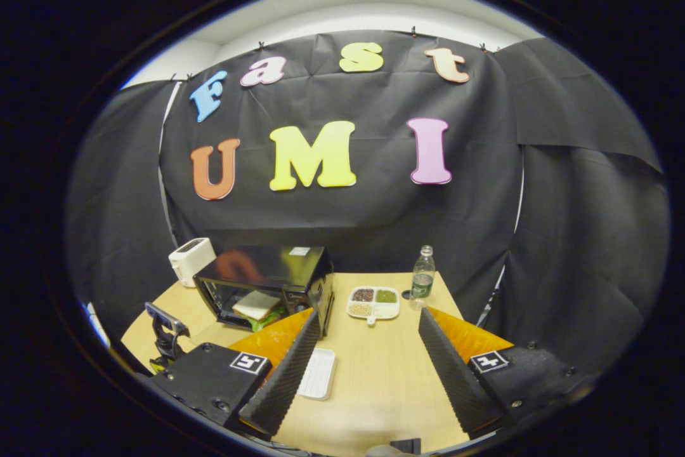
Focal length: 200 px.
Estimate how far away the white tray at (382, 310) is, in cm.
60.0
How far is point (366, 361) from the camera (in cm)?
39.2
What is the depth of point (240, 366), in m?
0.055
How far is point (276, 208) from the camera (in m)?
0.749
